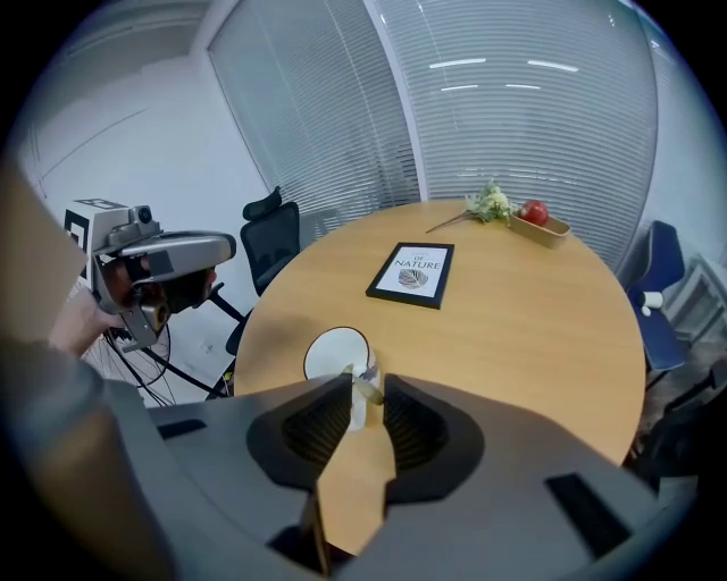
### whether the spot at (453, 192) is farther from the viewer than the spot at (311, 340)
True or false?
True

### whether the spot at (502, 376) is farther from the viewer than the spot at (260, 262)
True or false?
False

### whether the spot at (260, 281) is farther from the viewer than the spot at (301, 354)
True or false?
True

